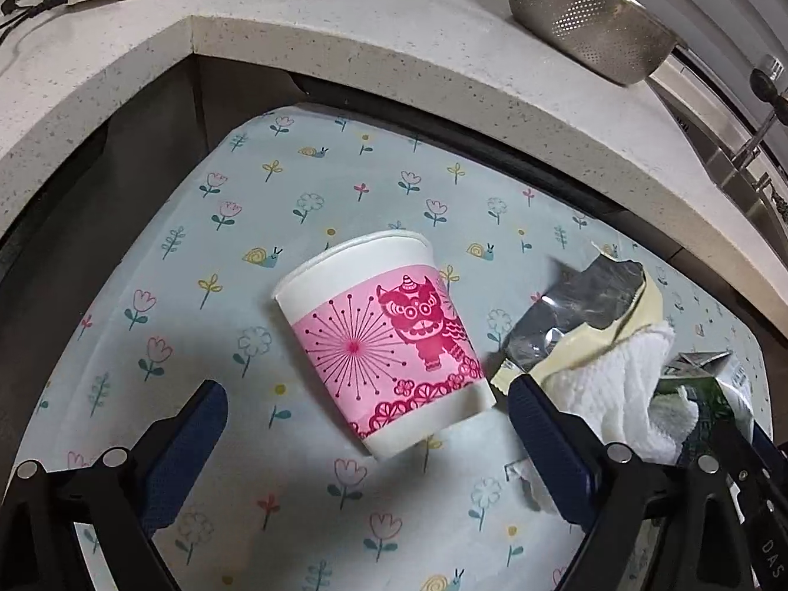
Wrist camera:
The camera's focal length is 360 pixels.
<question>Does the pink-and-white paper cup surpass 10 centimeters in width?</question>
<answer>No.</answer>
<question>Where along the depth axis is the pink-and-white paper cup, counting from the camera, in centimetres?</question>
<answer>Estimated at 13.9 centimeters.</answer>
<question>How far is the steel colander from where the picture was taken, in centimetres?</question>
<answer>Estimated at 27.1 centimeters.</answer>
